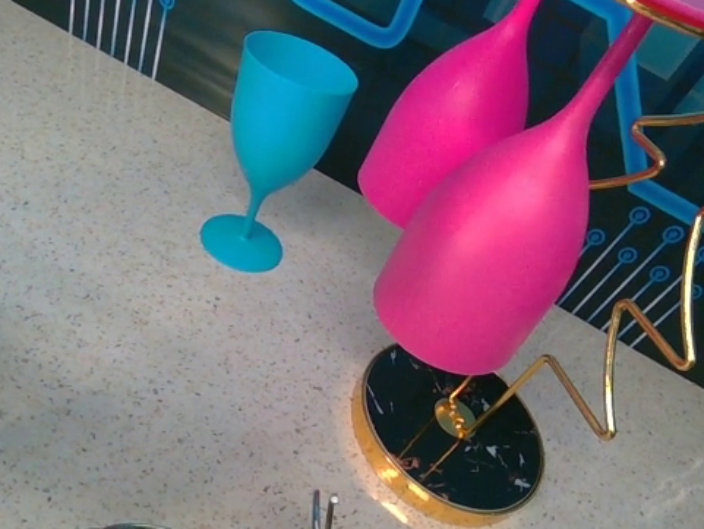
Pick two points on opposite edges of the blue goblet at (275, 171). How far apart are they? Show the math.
Actual size ≈ 18.2 cm
Edges: (253, 271), (305, 41)
Size in the image = sqrt((305 - 253)^2 + (271 - 41)^2) = 236 px
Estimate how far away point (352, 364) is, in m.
0.462
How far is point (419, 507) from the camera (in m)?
0.390
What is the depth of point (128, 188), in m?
0.506
